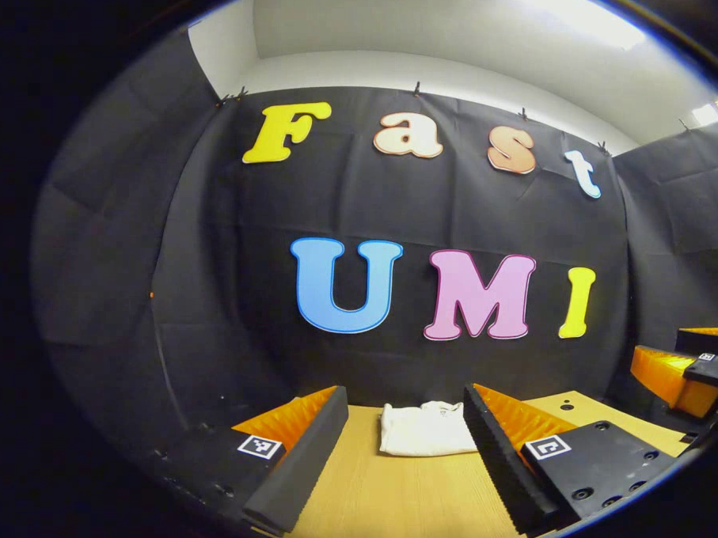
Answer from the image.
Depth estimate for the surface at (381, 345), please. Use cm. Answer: about 72.6 centimetres
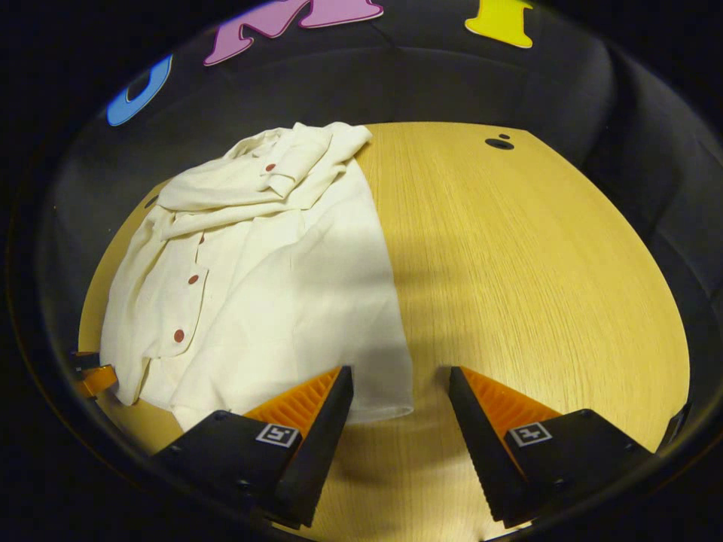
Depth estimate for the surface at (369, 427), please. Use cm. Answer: about 12.2 centimetres
